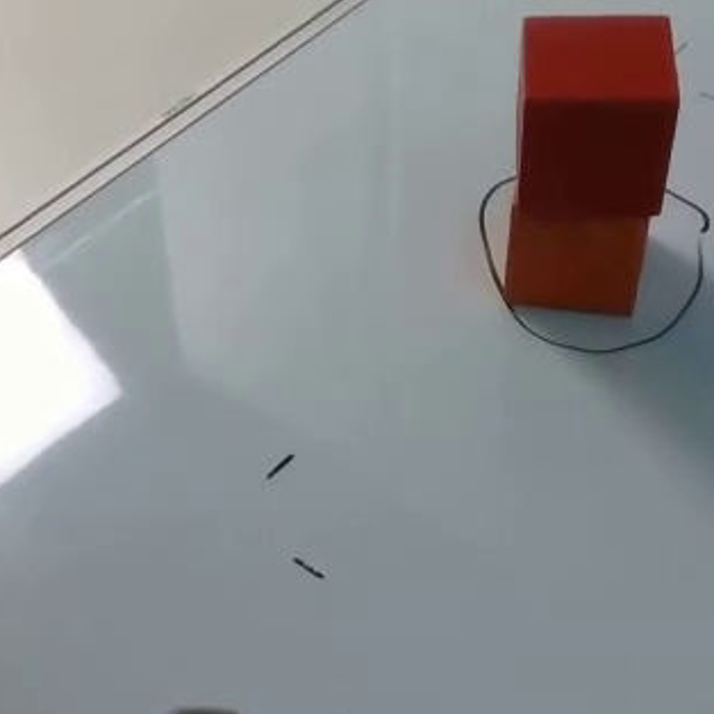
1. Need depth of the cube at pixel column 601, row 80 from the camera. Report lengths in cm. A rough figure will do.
~45 cm
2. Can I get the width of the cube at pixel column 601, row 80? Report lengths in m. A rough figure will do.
~0.05 m
